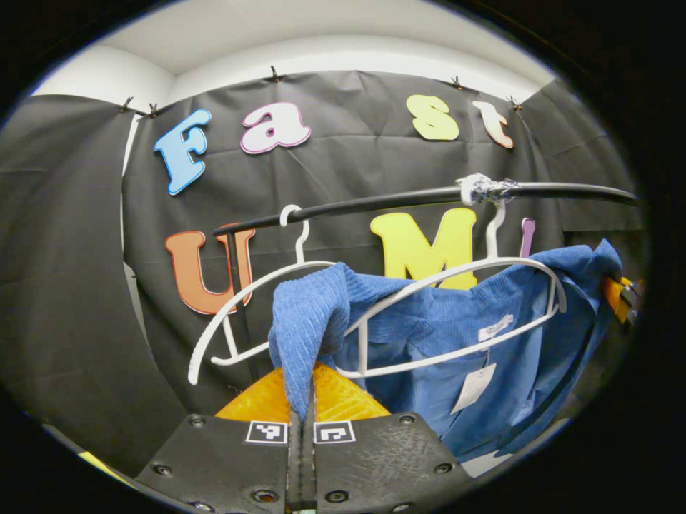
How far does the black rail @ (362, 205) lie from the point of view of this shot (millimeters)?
Approx. 239 millimeters
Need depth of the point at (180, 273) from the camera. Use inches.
Approx. 22 inches
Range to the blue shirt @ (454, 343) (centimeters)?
Approx. 19 centimeters
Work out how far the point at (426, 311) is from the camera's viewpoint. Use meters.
Approx. 0.19 meters
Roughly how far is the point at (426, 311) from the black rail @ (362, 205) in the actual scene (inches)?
Approx. 5 inches
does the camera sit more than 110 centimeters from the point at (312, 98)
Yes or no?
No
